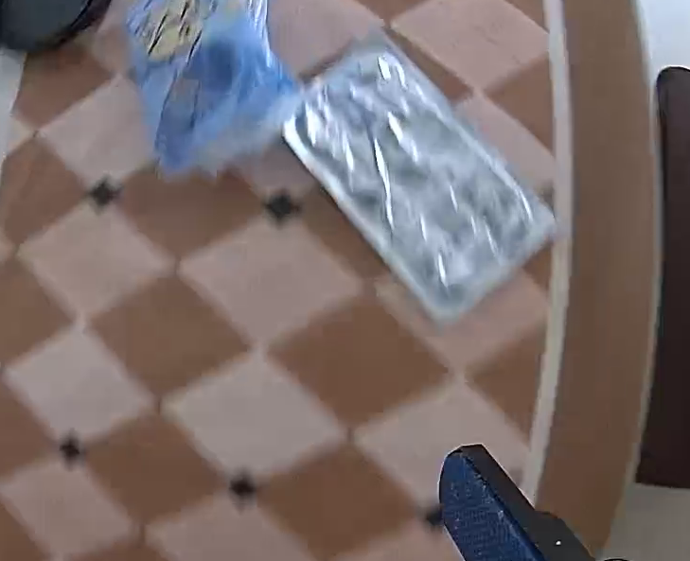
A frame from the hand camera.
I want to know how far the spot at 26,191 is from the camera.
Somewhere near 10.2in.
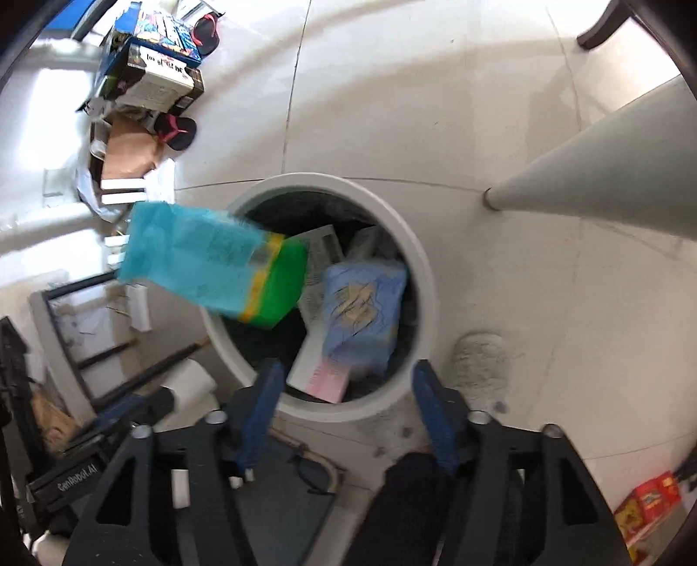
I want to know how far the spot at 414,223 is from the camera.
Somewhere near 17.4in.
